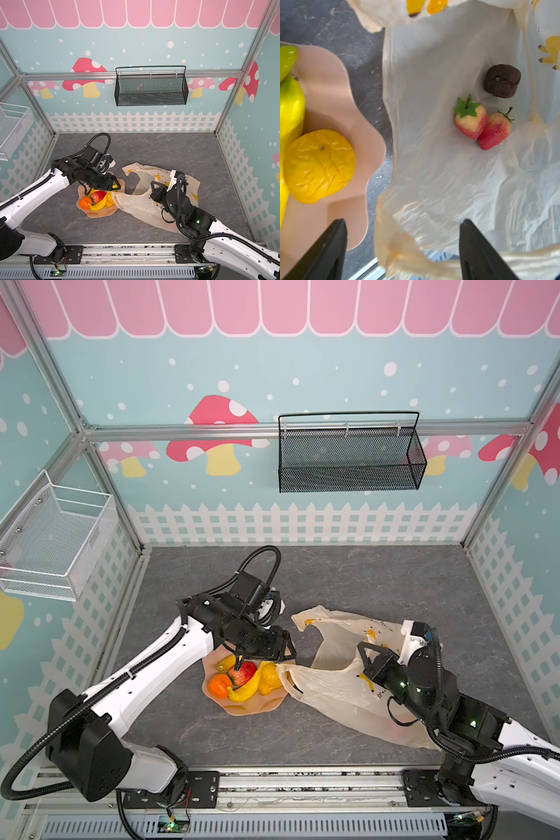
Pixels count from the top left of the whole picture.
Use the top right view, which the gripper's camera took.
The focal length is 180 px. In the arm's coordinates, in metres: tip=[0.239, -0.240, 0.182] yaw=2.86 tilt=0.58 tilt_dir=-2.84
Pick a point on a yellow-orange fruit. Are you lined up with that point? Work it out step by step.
Yellow-orange fruit: pixel (319, 165)
Going straight down, the gripper lands at: (350, 168)
Offset right in the image ~ -0.028 m
Offset up in the image ~ 0.007 m
Image right, in the arm's axes = (cos(yaw), sin(yaw)) = (cos(2.86), sin(2.86)) = (-0.961, 0.278)
Image up, in the arm's axes = (-sin(yaw), cos(yaw)) = (-0.278, -0.961)
Move = offset right * image right + offset up * image up = -0.028 * (-0.961, 0.278) + 0.007 * (-0.278, -0.961) = (0.025, -0.015) m
New position = tip + move = (0.239, -0.240) + (0.025, -0.015) = (0.264, -0.255) m
Length of the move = sqrt(0.025**2 + (-0.015)**2) = 0.029 m
Lined up (within 0.02 m)? 0.029 >= 0.02, so no
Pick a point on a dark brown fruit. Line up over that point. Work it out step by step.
Dark brown fruit: pixel (502, 80)
Going straight down, the gripper lands at: (350, 168)
Offset right in the image ~ 0.287 m
Offset up in the image ~ 0.090 m
Image right, in the arm's axes = (cos(yaw), sin(yaw)) = (cos(2.86), sin(2.86)) = (-0.961, 0.278)
Image up, in the arm's axes = (-sin(yaw), cos(yaw)) = (-0.278, -0.961)
Move = offset right * image right + offset up * image up = 0.287 * (-0.961, 0.278) + 0.090 * (-0.278, -0.961) = (-0.301, -0.007) m
New position = tip + move = (0.239, -0.240) + (-0.301, -0.007) = (-0.062, -0.247) m
Length of the move = sqrt((-0.301)**2 + (-0.007)**2) = 0.301 m
Already lined up (within 0.02 m)? 0.301 >= 0.02, so no
